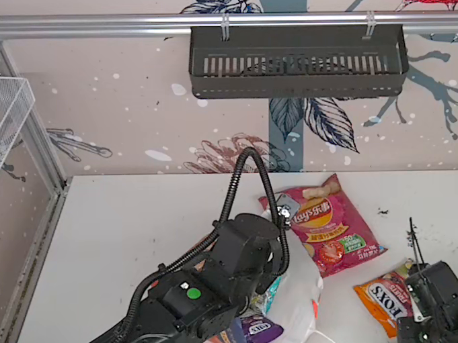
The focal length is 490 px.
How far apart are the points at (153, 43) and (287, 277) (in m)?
0.54
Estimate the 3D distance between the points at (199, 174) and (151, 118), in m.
0.20
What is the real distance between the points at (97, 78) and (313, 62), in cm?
47.6
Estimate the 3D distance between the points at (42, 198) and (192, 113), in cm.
45.4
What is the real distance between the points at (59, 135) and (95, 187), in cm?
15.3
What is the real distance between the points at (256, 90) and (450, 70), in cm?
44.1
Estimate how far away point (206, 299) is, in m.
0.55
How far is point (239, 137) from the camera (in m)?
1.20
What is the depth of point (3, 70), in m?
0.99
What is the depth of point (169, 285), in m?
0.56
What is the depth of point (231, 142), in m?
1.20
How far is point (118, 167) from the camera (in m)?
1.25
